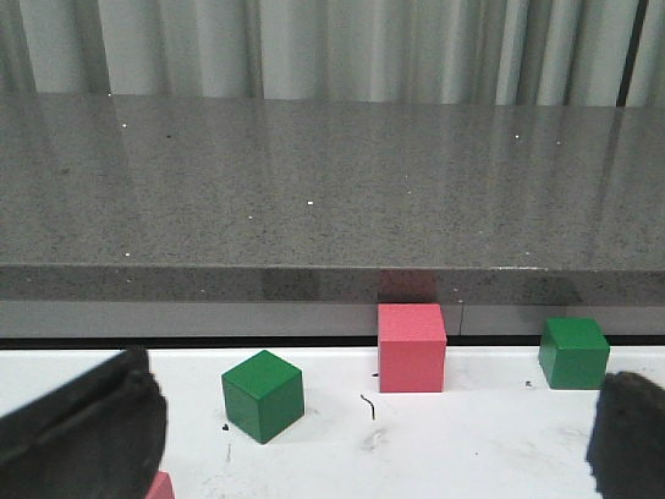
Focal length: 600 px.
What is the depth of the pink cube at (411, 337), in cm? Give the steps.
Actual span ≈ 8.0 cm
Edges: (411, 305), (411, 391)
Apparent span = 391 - 305 = 86 px
Distance = focal length * actual span / apparent span = 600 * 8.0 / 86 = 55.8 cm
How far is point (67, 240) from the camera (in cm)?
59.8
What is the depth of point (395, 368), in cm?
54.0
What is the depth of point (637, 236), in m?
0.643
